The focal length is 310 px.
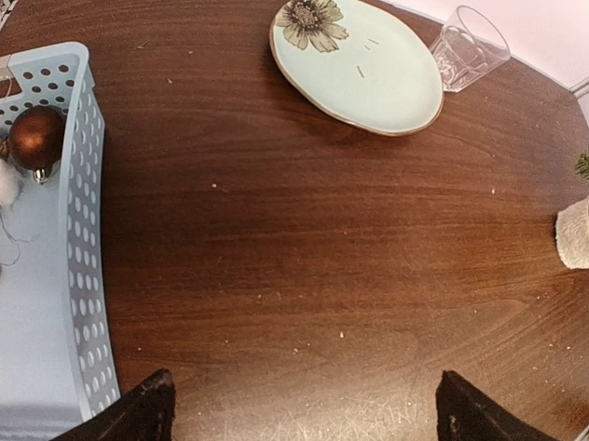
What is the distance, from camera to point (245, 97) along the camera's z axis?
26.2 cm

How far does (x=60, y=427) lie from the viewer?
0.154m

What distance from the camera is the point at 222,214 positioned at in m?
0.231

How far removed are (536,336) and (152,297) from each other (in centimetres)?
42.1

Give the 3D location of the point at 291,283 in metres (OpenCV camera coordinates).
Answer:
(-0.003, 0.047, 0.232)

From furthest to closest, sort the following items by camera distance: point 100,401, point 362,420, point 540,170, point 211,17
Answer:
1. point 540,170
2. point 211,17
3. point 362,420
4. point 100,401

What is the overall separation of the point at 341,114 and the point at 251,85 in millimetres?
86

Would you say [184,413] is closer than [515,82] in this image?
Yes

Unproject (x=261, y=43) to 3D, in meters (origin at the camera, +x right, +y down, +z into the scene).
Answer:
(-0.034, -0.180, 0.284)

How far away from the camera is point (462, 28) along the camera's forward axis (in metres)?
0.260

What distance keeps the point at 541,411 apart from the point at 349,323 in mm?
332

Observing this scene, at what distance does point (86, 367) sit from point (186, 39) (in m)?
0.288

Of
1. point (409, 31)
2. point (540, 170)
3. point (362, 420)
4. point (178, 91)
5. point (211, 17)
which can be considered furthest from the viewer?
point (540, 170)

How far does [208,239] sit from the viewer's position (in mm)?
224

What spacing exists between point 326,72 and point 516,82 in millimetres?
397

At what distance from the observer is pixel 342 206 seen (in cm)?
26.0

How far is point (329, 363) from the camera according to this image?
22.3 centimetres

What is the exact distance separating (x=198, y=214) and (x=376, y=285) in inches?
5.98

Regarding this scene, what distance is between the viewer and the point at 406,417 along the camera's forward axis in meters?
0.226

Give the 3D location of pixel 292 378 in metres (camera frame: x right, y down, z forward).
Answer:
(-0.002, 0.117, 0.213)

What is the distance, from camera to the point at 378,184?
0.902ft

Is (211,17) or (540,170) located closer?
(211,17)

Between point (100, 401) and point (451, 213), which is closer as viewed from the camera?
point (100, 401)
